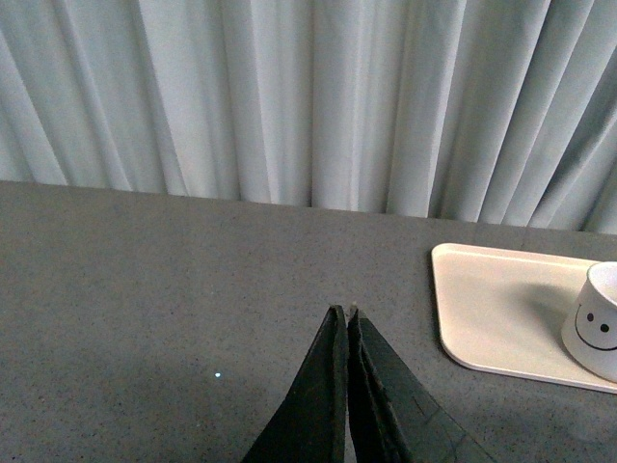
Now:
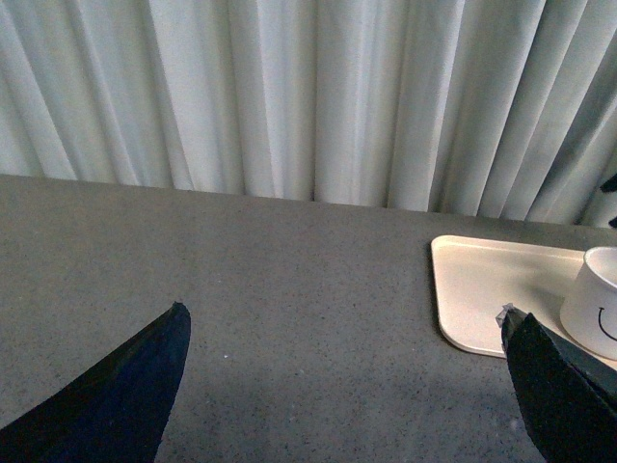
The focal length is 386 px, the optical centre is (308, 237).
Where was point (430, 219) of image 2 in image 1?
[430, 226]
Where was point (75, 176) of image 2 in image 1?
[66, 181]
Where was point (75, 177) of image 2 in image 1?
[66, 183]
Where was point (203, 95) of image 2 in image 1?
[197, 99]
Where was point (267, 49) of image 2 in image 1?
[262, 52]
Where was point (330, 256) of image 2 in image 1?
[327, 265]
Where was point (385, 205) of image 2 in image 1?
[384, 211]
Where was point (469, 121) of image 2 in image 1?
[470, 125]
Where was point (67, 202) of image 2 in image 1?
[57, 208]
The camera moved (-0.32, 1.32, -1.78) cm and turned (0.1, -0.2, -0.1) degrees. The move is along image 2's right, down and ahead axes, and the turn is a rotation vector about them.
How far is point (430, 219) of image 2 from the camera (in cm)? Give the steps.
Match in image 1: (430, 226)
Lens distortion: small
Corrected for the turn = (430, 226) rotated by (-0.1, 0.2, 0.1) degrees = (431, 227)
Shift in y = 227 - 219 = 8 px, too small to triangulate
Estimated depth ~ 66.8 cm
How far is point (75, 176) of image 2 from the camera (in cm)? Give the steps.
Match in image 1: (66, 181)
Lens distortion: small
Corrected for the turn = (66, 181) rotated by (-0.1, 0.2, 0.1) degrees = (68, 181)
Shift in x = 68 - 75 = -7 px, too small to triangulate
Estimated depth ~ 77.2 cm
